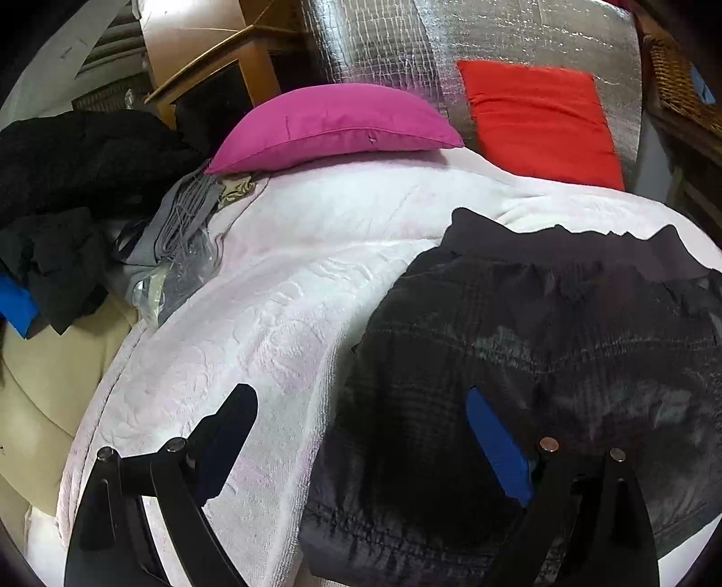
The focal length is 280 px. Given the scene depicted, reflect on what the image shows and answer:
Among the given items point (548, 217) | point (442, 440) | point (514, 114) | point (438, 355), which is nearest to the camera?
point (442, 440)

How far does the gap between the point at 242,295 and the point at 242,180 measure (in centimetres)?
22.4

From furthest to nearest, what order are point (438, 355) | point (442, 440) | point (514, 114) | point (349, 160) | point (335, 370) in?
point (514, 114), point (349, 160), point (335, 370), point (438, 355), point (442, 440)

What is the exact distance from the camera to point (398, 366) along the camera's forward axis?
161 millimetres

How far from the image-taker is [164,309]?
36.8 centimetres

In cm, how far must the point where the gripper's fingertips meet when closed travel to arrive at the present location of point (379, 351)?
4.6

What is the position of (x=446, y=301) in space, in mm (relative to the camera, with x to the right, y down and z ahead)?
(58, -5, 181)

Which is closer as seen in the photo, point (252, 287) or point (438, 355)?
point (438, 355)

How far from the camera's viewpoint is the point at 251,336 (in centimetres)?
28.8

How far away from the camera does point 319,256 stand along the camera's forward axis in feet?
1.28

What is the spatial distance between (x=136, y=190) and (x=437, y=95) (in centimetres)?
79.5

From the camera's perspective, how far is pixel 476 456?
0.370 ft

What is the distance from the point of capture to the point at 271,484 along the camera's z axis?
0.17 metres

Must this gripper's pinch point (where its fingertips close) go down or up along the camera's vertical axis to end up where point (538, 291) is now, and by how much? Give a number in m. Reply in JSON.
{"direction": "up", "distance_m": 0.048}

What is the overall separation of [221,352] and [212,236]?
258 mm

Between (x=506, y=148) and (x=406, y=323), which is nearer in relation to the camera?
(x=406, y=323)

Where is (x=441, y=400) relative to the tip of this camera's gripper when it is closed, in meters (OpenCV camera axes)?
(0.044, 0.014, 0.008)

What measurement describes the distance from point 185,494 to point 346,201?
1.324ft

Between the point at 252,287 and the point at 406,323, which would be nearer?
the point at 406,323

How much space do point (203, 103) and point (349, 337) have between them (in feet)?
2.57

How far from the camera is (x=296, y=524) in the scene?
0.14 metres

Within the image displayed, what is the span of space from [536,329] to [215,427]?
0.570 feet

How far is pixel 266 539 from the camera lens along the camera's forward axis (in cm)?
13.8

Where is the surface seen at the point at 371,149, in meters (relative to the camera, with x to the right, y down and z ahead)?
(0.017, -0.237, 0.361)

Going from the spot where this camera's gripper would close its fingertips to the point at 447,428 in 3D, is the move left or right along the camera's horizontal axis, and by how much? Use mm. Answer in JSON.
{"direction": "right", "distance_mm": 45}

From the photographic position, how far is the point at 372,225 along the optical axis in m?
0.39

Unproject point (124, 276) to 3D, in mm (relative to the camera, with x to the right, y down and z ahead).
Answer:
(-392, -56, 334)
